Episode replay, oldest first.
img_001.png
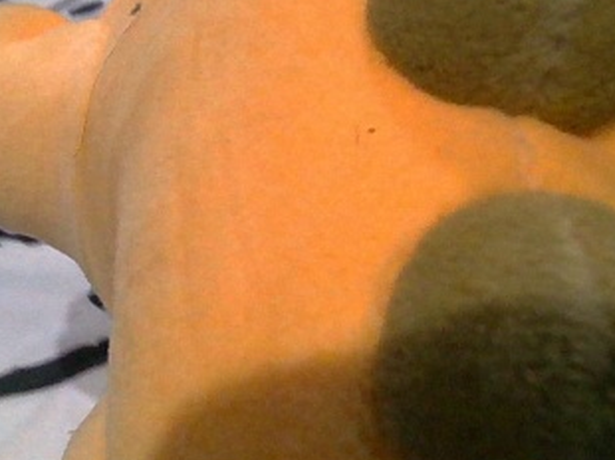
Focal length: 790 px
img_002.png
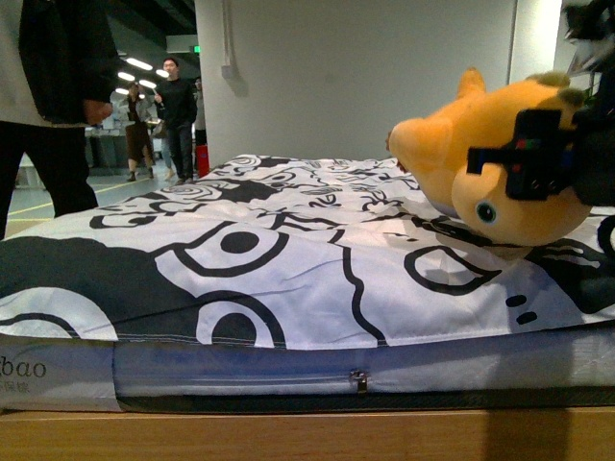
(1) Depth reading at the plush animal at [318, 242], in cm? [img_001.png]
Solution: Approx. 6.0 cm.
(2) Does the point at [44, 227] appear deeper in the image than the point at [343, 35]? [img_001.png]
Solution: Yes.
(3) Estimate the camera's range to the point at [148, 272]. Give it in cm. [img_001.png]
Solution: Approx. 7.1 cm.
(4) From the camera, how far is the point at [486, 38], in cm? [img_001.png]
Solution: Approx. 6.1 cm.
